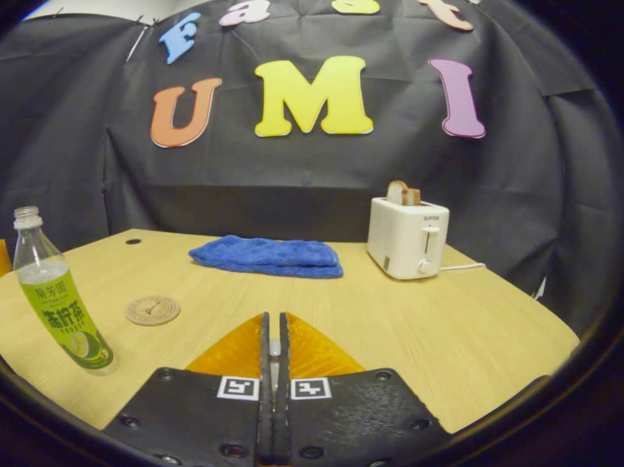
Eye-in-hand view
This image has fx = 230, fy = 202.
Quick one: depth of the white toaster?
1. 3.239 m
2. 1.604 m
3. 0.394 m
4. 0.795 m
3
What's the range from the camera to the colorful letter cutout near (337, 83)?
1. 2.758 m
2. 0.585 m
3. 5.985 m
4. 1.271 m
2
